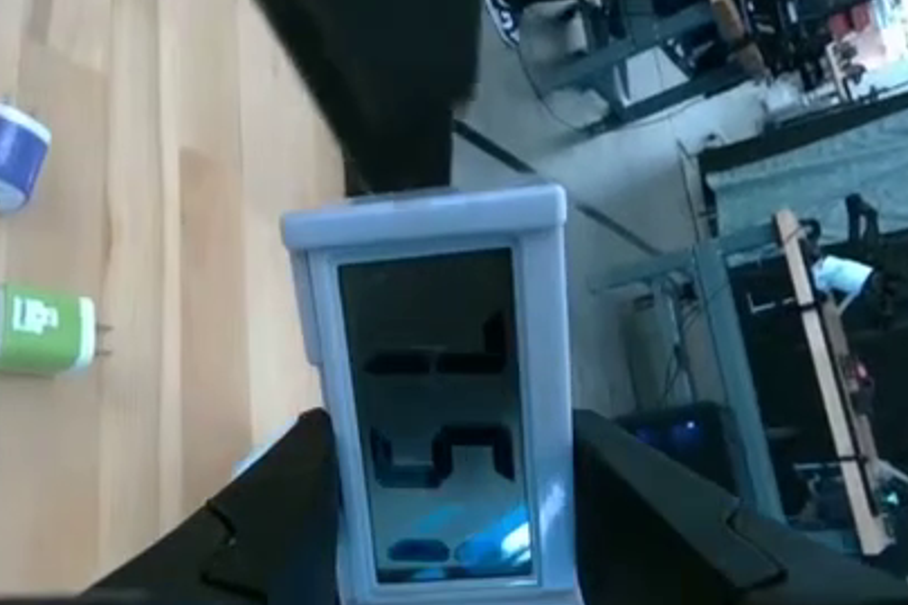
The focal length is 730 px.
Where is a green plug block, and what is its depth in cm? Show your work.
Position in the image: (34, 331)
Edges: (31, 374), (37, 289)
Apparent span = √((37 − 31)² + (374 − 289)²) = 85 px
Real span ≈ 3.6 cm
Depth = focal length × real span / apparent span = 730 × 3.6 / 85 = 30.9 cm
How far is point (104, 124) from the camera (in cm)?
38.6
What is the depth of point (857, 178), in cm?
455.4
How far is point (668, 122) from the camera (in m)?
5.146
